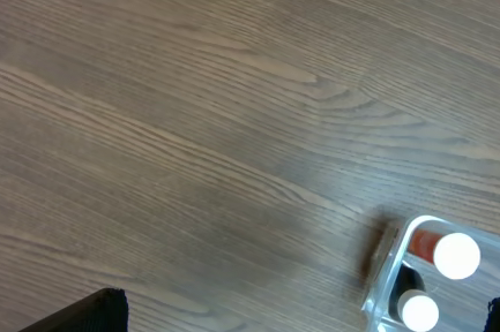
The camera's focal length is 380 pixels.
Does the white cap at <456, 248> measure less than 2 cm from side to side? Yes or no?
No.
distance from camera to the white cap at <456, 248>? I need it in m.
0.280 m.
